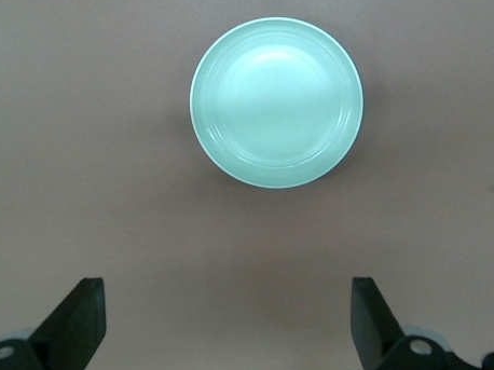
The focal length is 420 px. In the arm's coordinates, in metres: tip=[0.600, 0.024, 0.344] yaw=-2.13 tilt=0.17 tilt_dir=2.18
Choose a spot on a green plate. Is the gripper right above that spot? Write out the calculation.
Green plate: at (277, 104)
Where the gripper would land: (266, 109)
Error right in the image ≈ 0.013 m
Error up in the image ≈ 0.007 m
Image right, in the arm's axes = (cos(yaw), sin(yaw)) = (cos(-2.13), sin(-2.13)) = (-0.531, -0.848)
Image up, in the arm's axes = (-sin(yaw), cos(yaw)) = (0.848, -0.531)
Move = error right * image right + error up * image up = 0.013 * (-0.531, -0.848) + 0.007 * (0.848, -0.531) = (-0.001, -0.015) m
Goal = tip + move = (0.600, 0.024) + (-0.001, -0.015) = (0.599, 0.009) m
Distance to move = sqrt((-0.001)^2 + (-0.015)^2) = 0.015 m
Lined up (within 0.02 m)? 0.015 < 0.02, so yes
